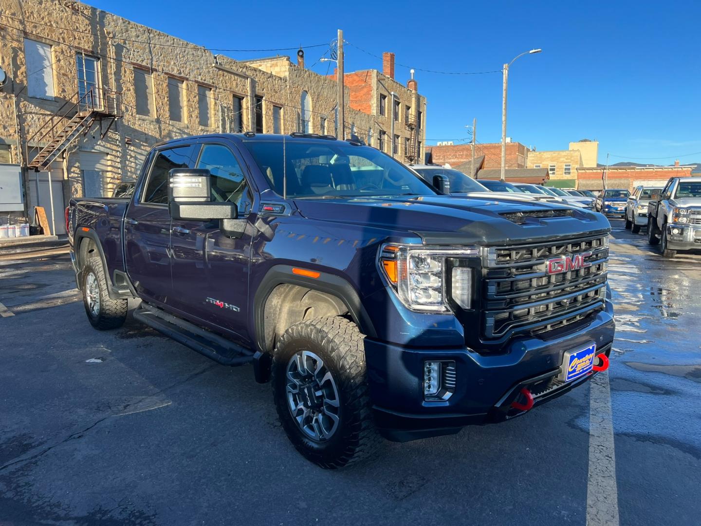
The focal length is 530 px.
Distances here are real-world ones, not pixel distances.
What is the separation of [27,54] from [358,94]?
27210mm

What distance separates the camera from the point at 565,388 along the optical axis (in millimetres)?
3094

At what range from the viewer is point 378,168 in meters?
4.45

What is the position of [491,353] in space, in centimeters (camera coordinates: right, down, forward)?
(72, 47, 270)

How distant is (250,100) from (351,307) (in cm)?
2570

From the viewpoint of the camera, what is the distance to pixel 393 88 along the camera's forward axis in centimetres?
4325

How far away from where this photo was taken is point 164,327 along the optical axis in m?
4.59

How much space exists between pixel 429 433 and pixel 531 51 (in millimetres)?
28439

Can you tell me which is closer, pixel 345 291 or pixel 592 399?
pixel 345 291

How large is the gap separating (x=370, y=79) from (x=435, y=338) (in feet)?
132

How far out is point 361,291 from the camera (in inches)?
108

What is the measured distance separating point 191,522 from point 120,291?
10.9ft

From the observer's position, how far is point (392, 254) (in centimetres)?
265

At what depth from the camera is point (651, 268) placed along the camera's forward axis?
1113cm

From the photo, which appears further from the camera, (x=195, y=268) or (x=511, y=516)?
(x=195, y=268)

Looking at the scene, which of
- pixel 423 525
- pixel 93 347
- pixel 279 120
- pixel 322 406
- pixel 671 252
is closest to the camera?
pixel 423 525

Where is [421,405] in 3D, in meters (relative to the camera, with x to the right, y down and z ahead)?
(0.35, 0.71, 2.62)

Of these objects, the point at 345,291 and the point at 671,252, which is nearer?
the point at 345,291

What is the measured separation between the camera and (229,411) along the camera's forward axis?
12.9ft

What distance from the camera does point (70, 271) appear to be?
10.7 meters

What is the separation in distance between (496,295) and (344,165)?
1.98m

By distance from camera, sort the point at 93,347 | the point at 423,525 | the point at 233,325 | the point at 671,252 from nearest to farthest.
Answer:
1. the point at 423,525
2. the point at 233,325
3. the point at 93,347
4. the point at 671,252

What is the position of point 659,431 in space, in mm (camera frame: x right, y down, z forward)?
(2108, 1151, 3588)
